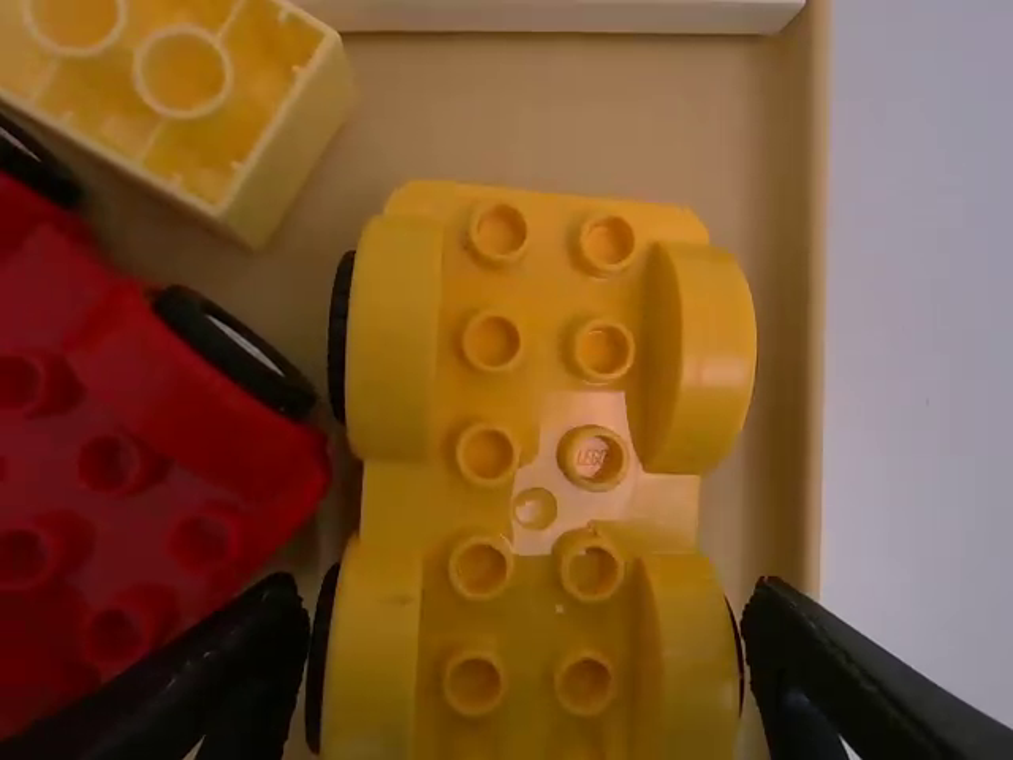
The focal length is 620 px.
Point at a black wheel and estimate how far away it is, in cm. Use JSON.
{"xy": [236, 350], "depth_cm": 8.4}
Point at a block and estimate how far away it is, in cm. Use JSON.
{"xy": [261, 103], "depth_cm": 8.7}
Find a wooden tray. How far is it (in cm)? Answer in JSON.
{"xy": [779, 190], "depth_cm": 11.7}
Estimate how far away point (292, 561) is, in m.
0.107
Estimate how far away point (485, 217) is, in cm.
9.0
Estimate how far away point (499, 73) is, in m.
0.112
